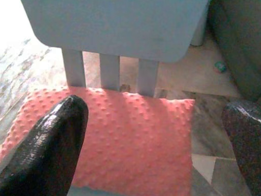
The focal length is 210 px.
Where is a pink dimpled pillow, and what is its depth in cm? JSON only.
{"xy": [112, 141], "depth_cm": 42.9}
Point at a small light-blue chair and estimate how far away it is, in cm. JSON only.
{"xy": [112, 12], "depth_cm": 40.7}
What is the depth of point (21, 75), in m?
1.040
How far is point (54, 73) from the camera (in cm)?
104.9
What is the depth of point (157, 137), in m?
0.439
